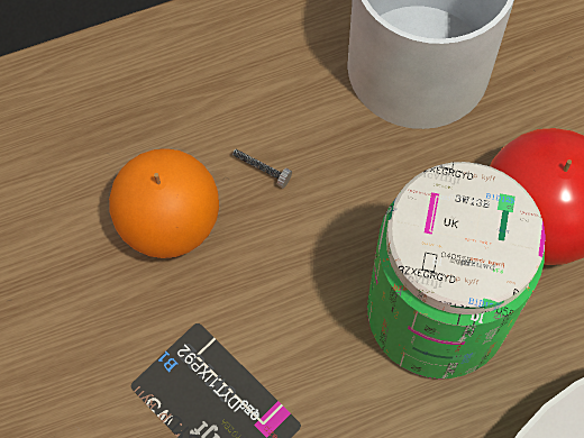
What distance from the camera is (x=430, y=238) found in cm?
53.0

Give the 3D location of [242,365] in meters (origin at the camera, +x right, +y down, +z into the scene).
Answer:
(-0.029, 0.084, 0.638)

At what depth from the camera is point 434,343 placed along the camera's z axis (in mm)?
569

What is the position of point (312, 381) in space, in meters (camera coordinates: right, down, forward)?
(0.012, 0.092, 0.635)

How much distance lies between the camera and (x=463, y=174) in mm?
543

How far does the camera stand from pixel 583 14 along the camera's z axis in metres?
0.726

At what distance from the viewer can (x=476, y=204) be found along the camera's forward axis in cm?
53.7

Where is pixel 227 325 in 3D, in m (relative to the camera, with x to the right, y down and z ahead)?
(-0.038, 0.062, 0.648)

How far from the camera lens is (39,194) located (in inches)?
26.79

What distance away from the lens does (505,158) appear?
623 mm

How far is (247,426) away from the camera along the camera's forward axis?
0.625 m

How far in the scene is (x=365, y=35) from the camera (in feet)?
2.080
